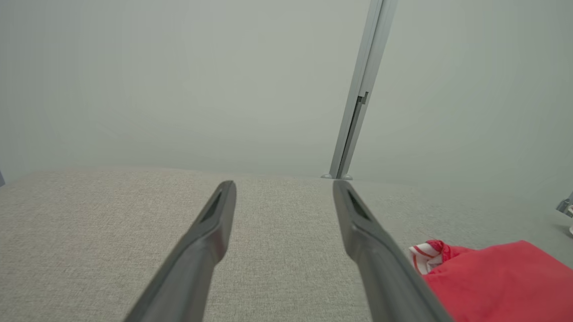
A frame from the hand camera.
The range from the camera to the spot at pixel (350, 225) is 8.3 cm.
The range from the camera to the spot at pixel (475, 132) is 69.9 cm.
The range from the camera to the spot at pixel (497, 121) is 69.3 cm.
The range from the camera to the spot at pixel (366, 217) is 8.6 cm.
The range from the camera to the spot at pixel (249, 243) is 29.2 cm.
